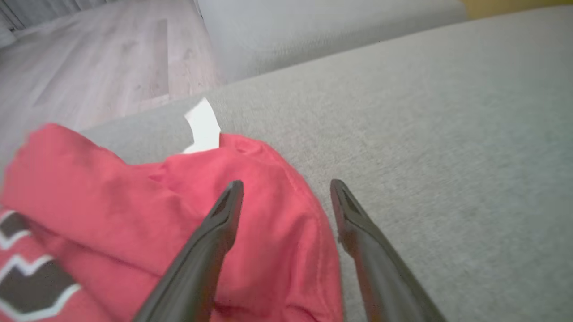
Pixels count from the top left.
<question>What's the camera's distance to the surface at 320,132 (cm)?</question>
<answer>I'd say 17.9cm.</answer>
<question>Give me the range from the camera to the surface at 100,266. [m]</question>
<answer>Depth: 0.081m.</answer>
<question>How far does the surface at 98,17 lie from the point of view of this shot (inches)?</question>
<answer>That's 78.9in.</answer>
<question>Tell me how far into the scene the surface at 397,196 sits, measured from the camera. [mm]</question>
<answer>135mm or so.</answer>
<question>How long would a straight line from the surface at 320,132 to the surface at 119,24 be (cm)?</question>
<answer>It's about 242.4cm.</answer>
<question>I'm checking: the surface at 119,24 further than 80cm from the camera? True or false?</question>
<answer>True.</answer>
